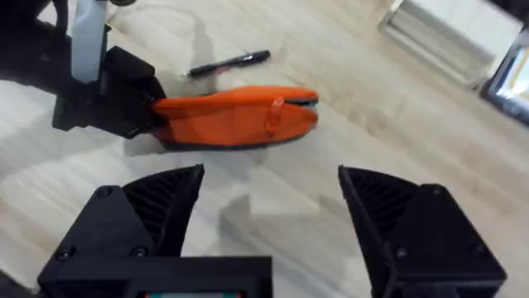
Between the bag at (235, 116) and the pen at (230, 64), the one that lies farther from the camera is the pen.
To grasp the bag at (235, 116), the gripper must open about 7.9 centimetres.
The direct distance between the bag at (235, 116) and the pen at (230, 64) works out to 13.0 centimetres.
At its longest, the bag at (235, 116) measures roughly 19.2 centimetres.
